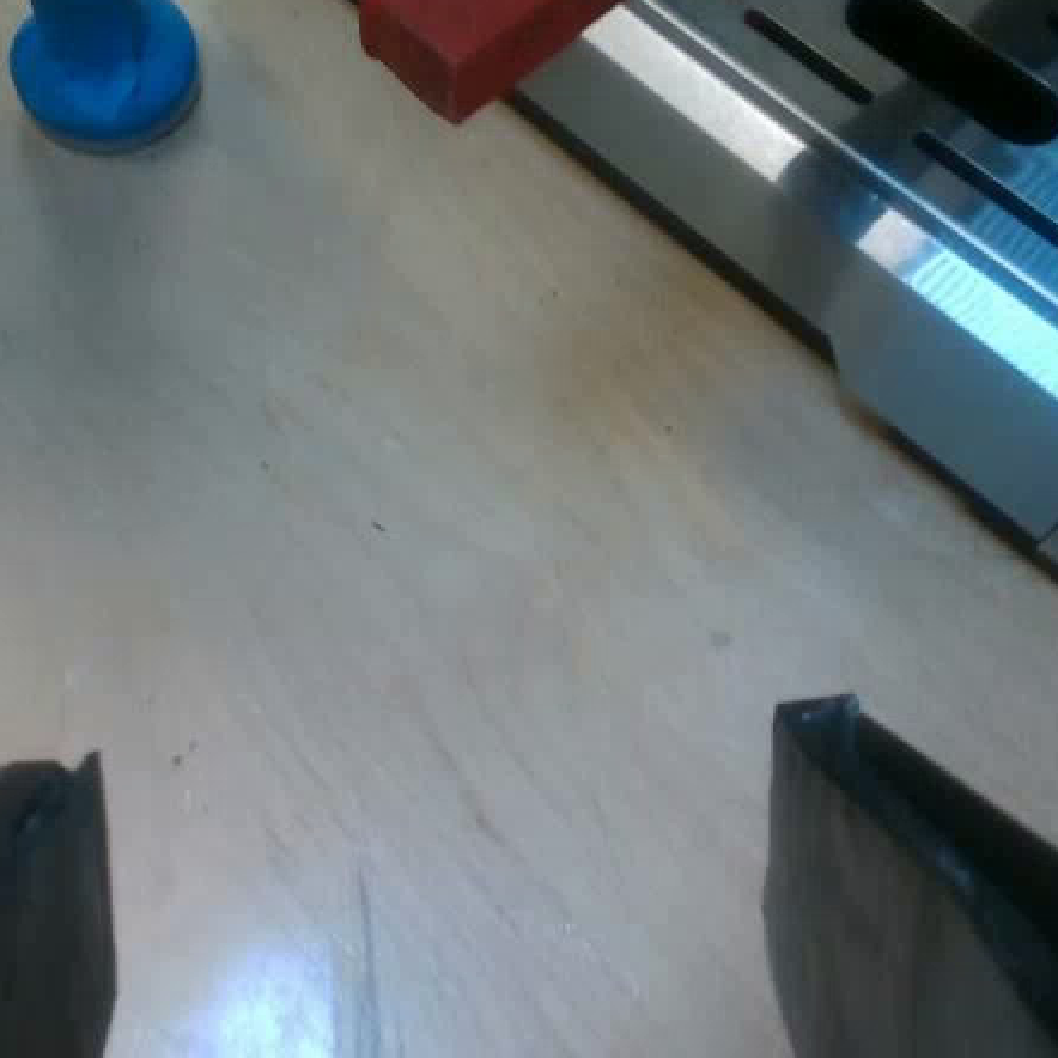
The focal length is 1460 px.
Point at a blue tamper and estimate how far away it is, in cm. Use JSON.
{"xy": [101, 41], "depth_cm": 38.6}
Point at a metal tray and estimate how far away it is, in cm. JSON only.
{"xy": [920, 269], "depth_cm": 31.8}
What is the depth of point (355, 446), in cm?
36.8
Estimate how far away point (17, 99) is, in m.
0.42
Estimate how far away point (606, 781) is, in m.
0.33
